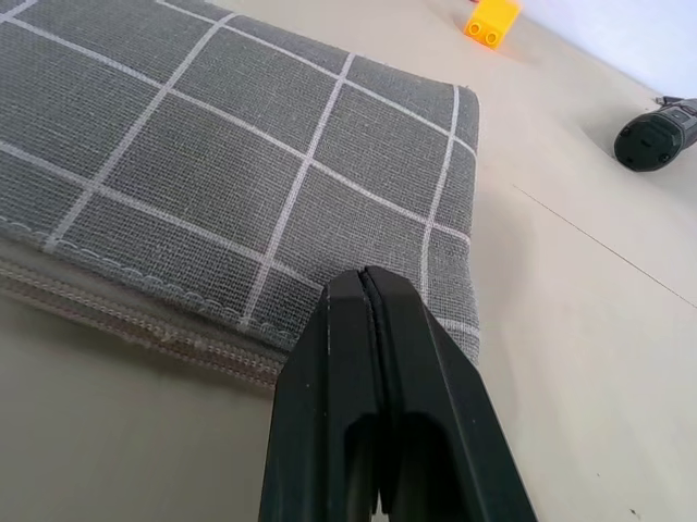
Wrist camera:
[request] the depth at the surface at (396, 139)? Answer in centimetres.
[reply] 13.6
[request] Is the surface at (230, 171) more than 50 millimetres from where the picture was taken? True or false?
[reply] True
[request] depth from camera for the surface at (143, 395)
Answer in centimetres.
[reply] 9.7
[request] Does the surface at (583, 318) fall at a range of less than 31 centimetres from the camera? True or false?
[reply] True
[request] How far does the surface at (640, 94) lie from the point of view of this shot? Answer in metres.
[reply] 0.437
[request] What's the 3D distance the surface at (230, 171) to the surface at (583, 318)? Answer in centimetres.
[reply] 15.3
